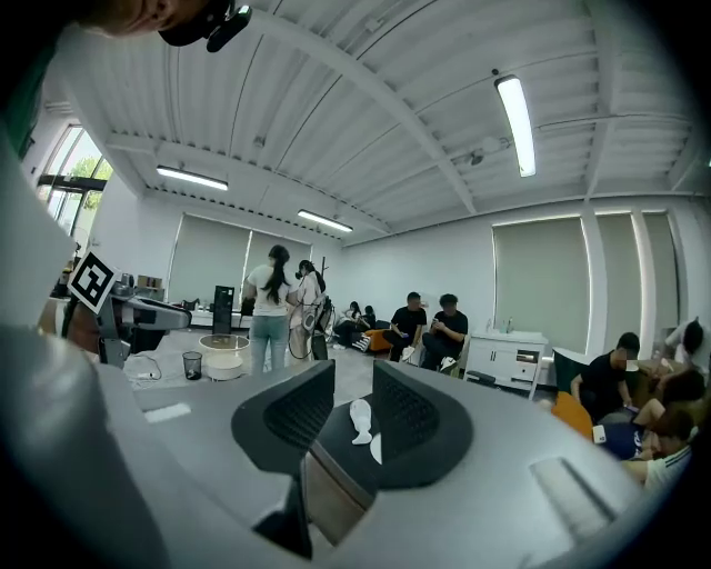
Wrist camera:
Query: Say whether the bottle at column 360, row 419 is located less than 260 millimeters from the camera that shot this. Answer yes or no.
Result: No.
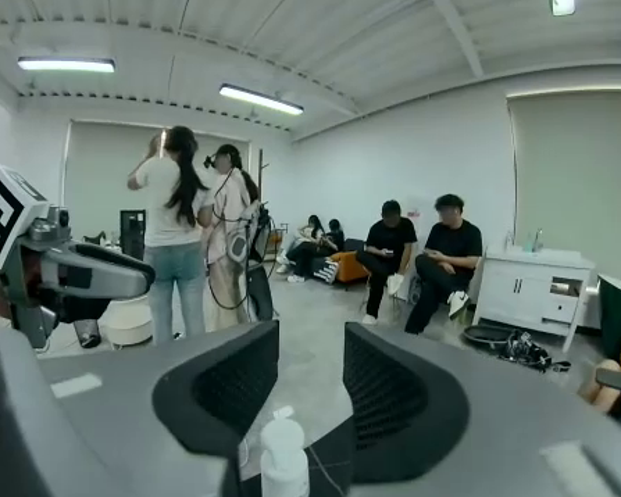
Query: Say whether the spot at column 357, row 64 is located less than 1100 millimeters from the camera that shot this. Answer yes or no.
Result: No.
